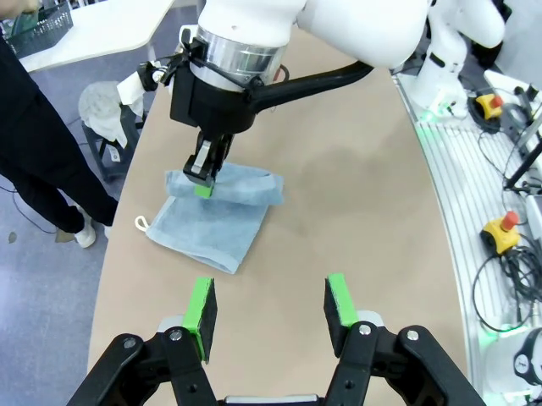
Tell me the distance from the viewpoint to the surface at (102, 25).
95.0 cm
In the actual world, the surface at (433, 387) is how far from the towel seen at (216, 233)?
44.4 cm
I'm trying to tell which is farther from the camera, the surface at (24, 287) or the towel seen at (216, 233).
the surface at (24, 287)
